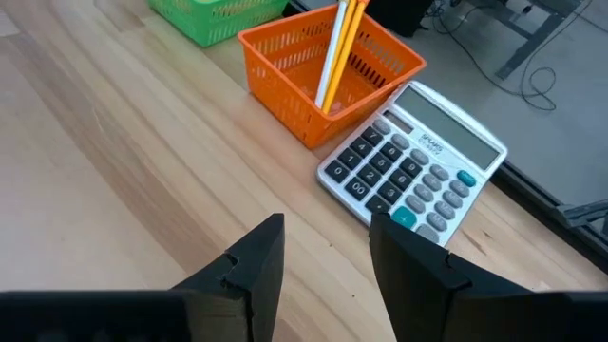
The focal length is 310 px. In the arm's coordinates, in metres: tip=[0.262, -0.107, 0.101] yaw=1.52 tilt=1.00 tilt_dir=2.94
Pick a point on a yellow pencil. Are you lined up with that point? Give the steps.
Yellow pencil: at (353, 28)
Where the gripper would land, going straight down: (278, 301)
Gap right in the picture: about 0.055 m
Gap up in the picture: about 0.250 m
Picture right, in the arm's axes = (cos(yaw), sin(yaw)) = (cos(1.52), sin(1.52)) = (0.051, 0.999)
Picture up, in the arm's axes = (-sin(yaw), cos(yaw)) = (-0.999, 0.051)
Move = gap right * picture right + gap up * picture up = 0.055 * (0.051, 0.999) + 0.250 * (-0.999, 0.051) = (-0.247, 0.068) m
Goal = tip + move = (0.262, -0.107) + (-0.247, 0.068) = (0.015, -0.039) m
Length of the move = sqrt((-0.247)^2 + 0.068^2) = 0.256 m
Lined up (within 0.02 m)? 0.256 >= 0.02, so no
